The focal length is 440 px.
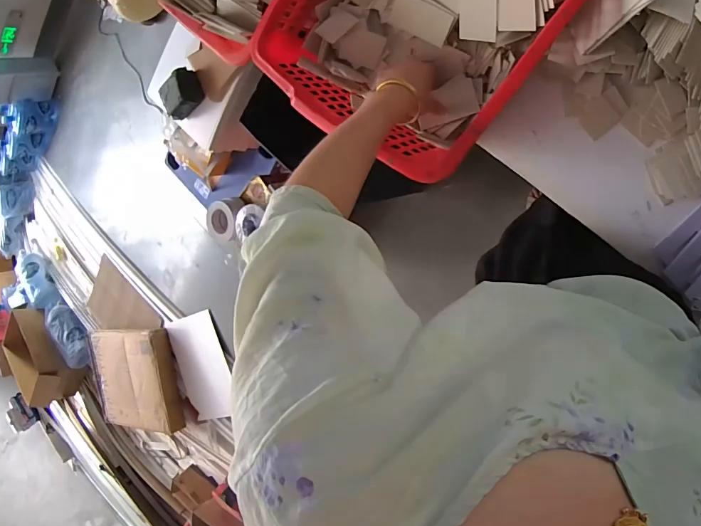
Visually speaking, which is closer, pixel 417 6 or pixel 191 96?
pixel 417 6

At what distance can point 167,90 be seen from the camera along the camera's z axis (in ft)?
4.032

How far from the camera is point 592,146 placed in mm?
520

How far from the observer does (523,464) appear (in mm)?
198

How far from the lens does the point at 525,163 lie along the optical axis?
57.4cm

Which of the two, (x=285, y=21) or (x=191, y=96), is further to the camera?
(x=191, y=96)

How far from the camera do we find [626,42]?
415mm

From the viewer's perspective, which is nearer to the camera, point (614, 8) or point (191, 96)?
point (614, 8)

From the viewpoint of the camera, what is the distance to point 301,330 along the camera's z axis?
0.889ft

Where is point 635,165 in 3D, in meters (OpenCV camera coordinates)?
(0.383, -0.135, 0.494)

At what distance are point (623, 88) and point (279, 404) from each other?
0.555m

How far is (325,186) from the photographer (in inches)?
15.74

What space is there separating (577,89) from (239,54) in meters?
0.519

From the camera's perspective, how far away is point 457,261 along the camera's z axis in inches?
46.83

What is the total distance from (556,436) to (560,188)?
45.1 cm

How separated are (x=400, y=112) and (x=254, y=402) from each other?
36.7 cm

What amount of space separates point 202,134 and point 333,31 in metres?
0.899

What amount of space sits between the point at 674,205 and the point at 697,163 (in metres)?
0.081

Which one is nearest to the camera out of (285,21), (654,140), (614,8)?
(614,8)

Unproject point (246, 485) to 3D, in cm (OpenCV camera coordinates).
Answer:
(-5.6, 10.6, 19.0)

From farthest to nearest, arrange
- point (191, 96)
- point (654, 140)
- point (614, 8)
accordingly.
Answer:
point (191, 96), point (654, 140), point (614, 8)

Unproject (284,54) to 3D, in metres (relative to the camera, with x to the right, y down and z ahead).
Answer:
(-0.110, -0.297, 0.587)

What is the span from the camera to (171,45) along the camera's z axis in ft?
4.286
